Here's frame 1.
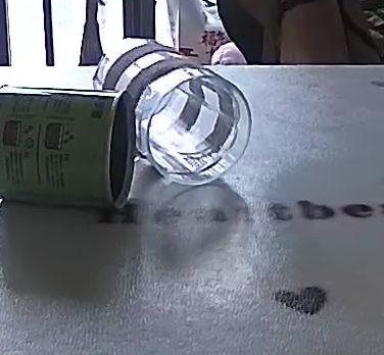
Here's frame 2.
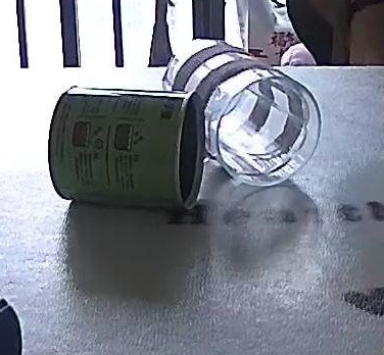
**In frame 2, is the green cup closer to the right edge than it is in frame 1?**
yes

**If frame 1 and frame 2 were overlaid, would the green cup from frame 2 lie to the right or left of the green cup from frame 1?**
right

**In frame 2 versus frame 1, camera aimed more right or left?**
left

